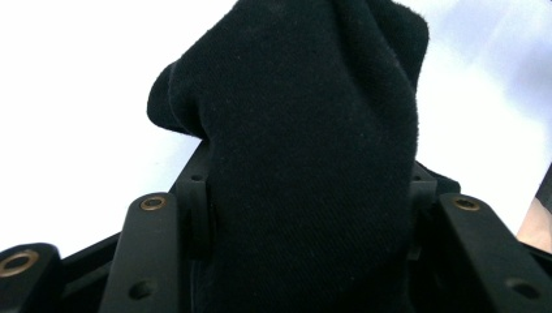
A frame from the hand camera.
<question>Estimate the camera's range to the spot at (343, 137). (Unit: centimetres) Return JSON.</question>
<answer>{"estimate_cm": 7.1}</answer>
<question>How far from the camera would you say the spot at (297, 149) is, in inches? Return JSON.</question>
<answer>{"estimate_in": 2.8}</answer>
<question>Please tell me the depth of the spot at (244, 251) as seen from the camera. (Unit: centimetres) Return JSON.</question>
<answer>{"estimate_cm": 7.3}</answer>
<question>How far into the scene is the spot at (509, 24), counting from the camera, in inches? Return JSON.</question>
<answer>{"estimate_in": 11.9}</answer>
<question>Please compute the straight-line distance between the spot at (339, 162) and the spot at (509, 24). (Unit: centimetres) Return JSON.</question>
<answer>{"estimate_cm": 36.2}</answer>
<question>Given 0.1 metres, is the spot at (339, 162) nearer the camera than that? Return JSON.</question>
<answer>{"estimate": true}</answer>
